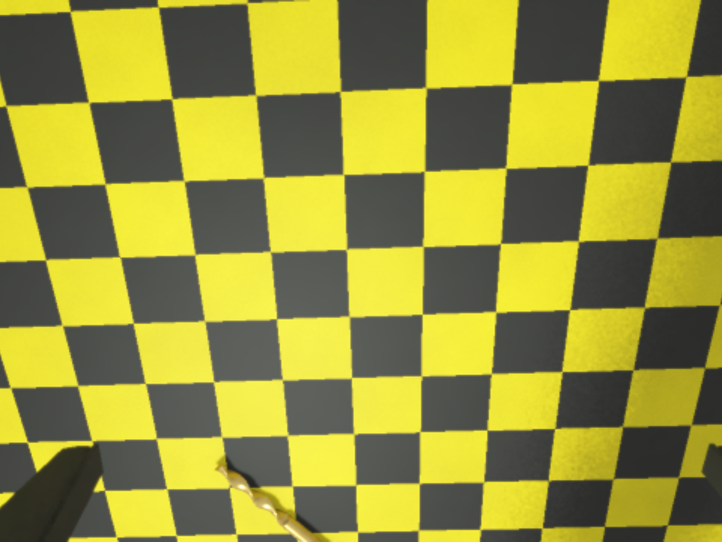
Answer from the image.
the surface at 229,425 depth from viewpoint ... 22.3 cm
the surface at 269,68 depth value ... 17.2 cm
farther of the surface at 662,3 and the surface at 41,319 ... the surface at 41,319
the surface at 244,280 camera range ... 19.9 cm
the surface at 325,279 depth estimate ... 20.0 cm
